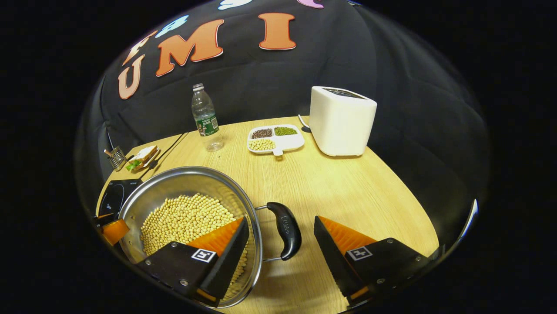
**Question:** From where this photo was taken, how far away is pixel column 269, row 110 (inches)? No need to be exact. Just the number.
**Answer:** 23

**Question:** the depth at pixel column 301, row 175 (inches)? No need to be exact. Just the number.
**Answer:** 11

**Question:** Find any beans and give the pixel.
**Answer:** column 187, row 218

